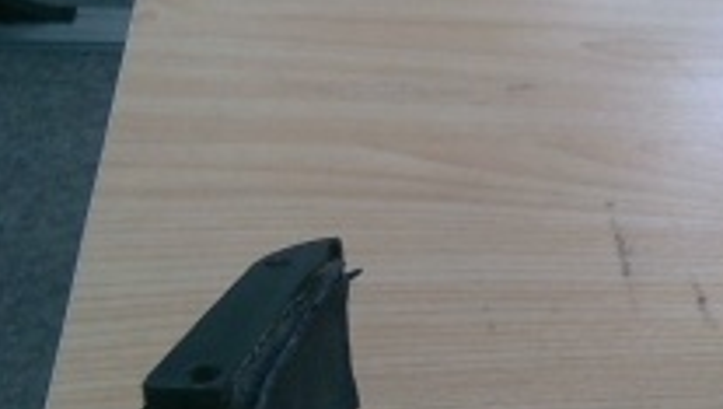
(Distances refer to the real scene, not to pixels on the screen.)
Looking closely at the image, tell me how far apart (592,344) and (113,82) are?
107.7cm

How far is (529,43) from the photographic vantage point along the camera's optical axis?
11.11 inches

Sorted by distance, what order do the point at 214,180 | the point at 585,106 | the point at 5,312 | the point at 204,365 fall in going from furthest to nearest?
1. the point at 5,312
2. the point at 585,106
3. the point at 214,180
4. the point at 204,365

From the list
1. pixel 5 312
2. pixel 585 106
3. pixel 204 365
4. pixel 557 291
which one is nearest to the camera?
pixel 204 365

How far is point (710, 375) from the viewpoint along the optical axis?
18.9cm

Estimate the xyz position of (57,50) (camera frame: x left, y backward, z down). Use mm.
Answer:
(427, -1213, -220)

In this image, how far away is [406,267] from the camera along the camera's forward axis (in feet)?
0.70

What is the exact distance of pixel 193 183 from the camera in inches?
9.16

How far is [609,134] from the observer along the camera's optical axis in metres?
0.25

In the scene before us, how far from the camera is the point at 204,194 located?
0.754ft

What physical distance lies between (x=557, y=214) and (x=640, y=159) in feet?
0.14

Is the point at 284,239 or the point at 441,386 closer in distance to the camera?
the point at 441,386

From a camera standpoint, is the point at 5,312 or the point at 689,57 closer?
the point at 689,57

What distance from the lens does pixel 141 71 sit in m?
0.26

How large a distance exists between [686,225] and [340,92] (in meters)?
0.12

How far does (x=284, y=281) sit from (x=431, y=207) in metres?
0.14

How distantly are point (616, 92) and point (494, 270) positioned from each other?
0.316 ft

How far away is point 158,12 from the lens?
0.28m

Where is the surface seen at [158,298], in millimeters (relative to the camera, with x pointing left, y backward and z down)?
(50, -206, 24)

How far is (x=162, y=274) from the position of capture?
21.2 centimetres

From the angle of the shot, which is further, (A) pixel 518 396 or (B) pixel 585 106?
(B) pixel 585 106

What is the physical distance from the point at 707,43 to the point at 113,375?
0.24m

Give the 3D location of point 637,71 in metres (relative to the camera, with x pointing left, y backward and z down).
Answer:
(-0.103, -0.274, -0.050)
